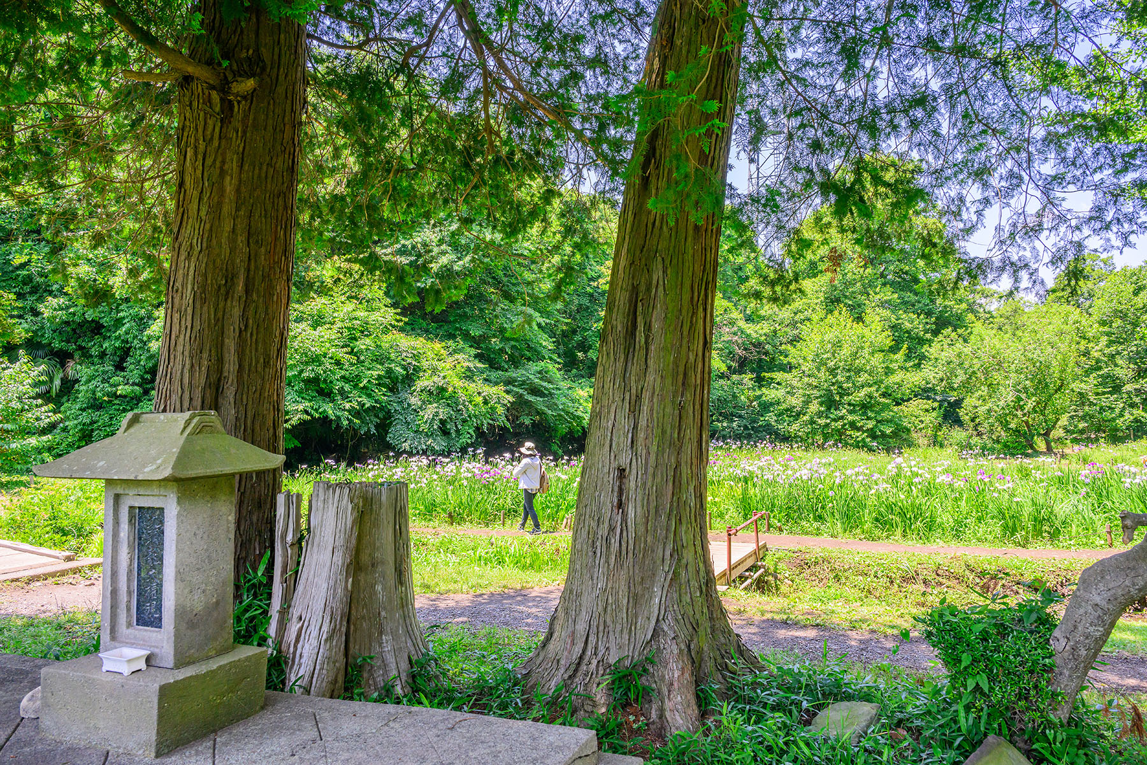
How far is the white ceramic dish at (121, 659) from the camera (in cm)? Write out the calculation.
Edge pixels: (98, 656), (146, 662)
Actual span: about 19.0 cm
Span in the image = sqrt((146 - 98)^2 + (662 - 656)^2) = 48 px
Focal length: about 640 px
Depth = focal length * actual span / span in the image = 640 * 19.0 / 48 = 253.3 cm
